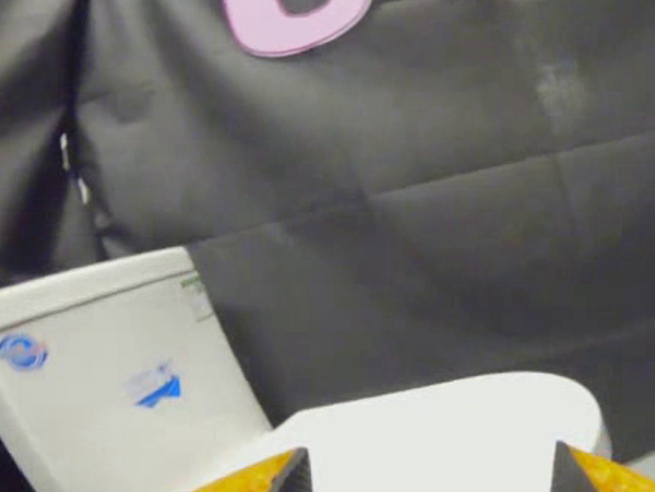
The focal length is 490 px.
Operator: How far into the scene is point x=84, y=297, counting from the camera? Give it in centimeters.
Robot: Its depth is about 49.6 centimeters.
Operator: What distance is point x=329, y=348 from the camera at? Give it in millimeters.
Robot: Somewhere near 810 millimeters.
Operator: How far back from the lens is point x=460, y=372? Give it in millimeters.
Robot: The depth is 762 millimeters.
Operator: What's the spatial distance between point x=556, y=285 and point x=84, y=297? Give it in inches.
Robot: Somewhere around 26.2 inches.
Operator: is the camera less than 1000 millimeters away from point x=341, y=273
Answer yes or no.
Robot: Yes
